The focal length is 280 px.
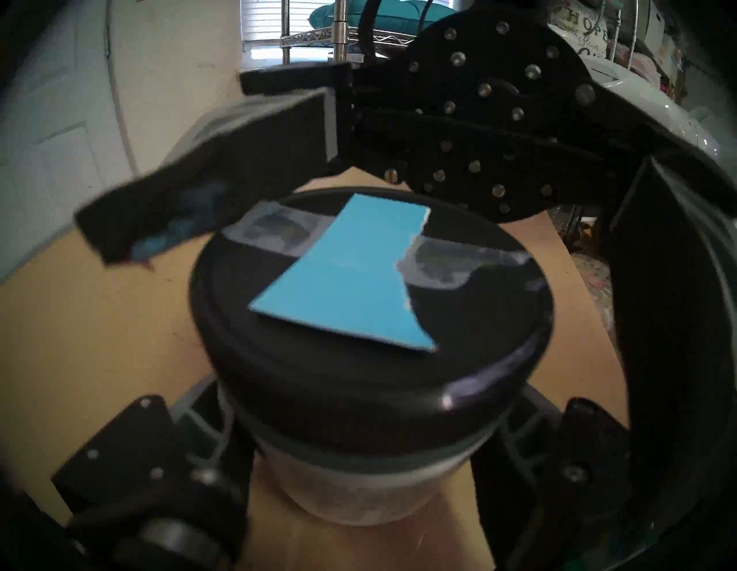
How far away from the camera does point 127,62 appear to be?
604 millimetres

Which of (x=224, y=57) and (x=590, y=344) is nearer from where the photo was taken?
(x=590, y=344)

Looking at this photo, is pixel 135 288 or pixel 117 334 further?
pixel 135 288

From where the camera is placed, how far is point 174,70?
0.691 meters

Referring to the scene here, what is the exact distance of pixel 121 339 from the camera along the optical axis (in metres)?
0.138

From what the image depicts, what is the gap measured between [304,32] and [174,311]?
2.519ft

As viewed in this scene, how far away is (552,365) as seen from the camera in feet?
0.497

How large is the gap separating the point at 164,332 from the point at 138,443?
0.359 ft

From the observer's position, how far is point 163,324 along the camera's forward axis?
0.495 ft

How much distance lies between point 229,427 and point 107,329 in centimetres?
13.8

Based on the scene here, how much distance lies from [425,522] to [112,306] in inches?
8.24

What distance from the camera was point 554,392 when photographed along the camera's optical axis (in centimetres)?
13.7

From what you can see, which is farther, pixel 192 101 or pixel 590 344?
pixel 192 101

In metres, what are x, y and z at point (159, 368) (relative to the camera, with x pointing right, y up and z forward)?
(-0.106, -0.042, 0.129)

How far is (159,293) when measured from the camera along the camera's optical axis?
16.9cm

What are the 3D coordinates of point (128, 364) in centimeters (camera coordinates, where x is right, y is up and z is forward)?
(-12.5, -4.2, 12.7)

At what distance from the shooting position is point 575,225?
4.734 feet

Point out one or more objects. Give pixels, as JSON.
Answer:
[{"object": "light-blue tape strip", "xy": [350, 279]}]
